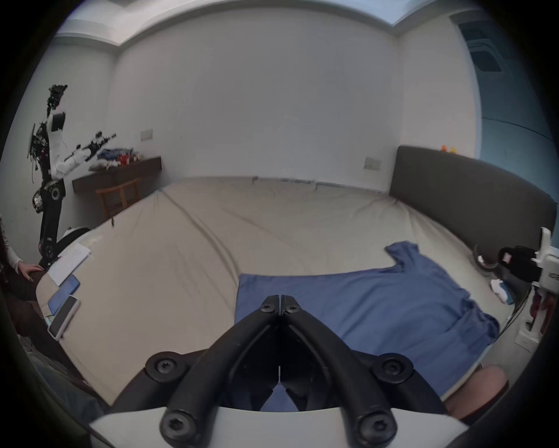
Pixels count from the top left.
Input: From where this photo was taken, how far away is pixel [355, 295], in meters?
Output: 0.34 m
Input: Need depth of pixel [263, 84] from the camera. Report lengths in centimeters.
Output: 102 cm
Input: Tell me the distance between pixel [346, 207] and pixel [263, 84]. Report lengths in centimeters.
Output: 116 cm
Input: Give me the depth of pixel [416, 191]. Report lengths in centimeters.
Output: 102 cm
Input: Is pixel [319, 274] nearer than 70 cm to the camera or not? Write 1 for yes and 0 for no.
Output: 1
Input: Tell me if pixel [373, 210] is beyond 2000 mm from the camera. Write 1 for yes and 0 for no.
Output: 0
